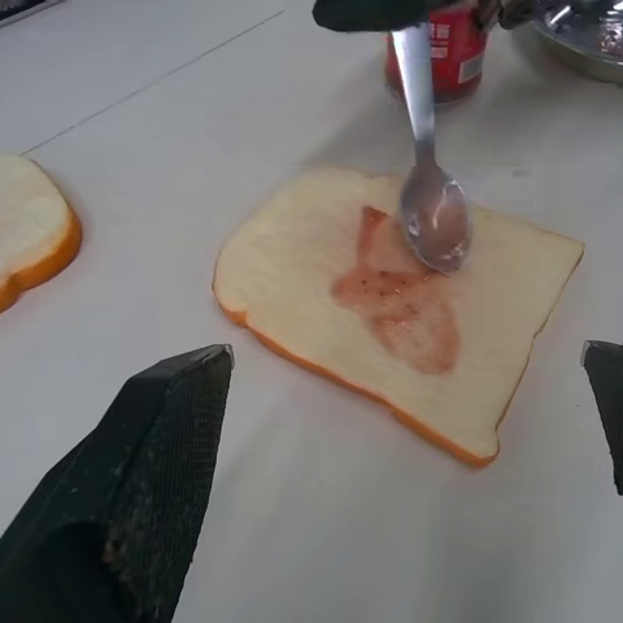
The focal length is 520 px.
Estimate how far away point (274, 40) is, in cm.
34.2
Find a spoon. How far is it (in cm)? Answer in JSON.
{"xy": [435, 208], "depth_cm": 20.2}
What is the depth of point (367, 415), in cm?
18.5
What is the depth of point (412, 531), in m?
0.16
